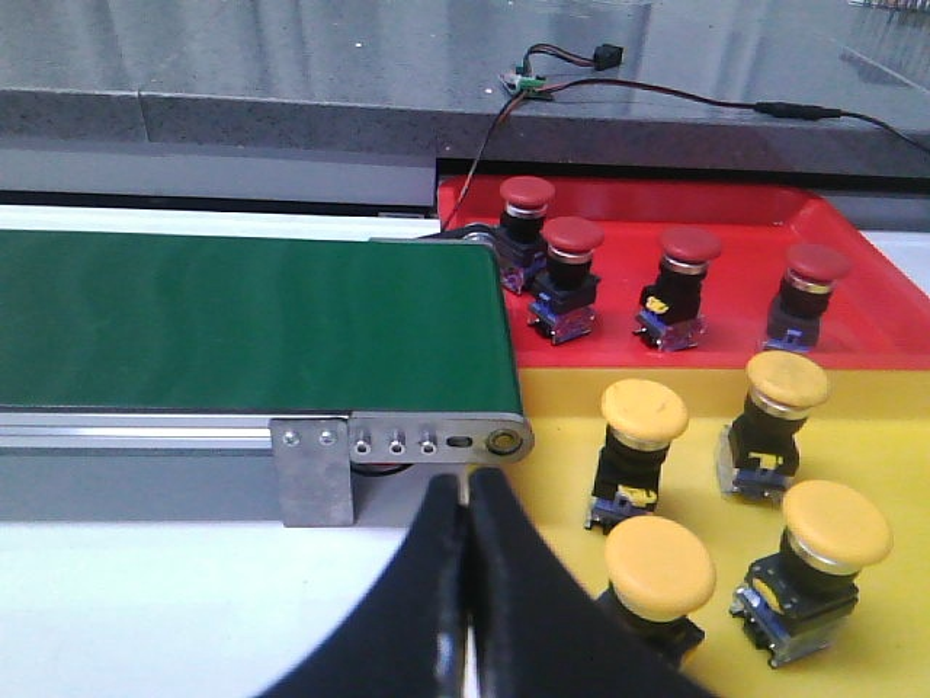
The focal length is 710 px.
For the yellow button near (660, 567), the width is 0.04 metres.
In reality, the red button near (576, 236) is 0.04 metres wide.
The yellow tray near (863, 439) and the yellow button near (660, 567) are 0.24 metres apart.
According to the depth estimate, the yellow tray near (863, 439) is 0.41 metres from the camera.
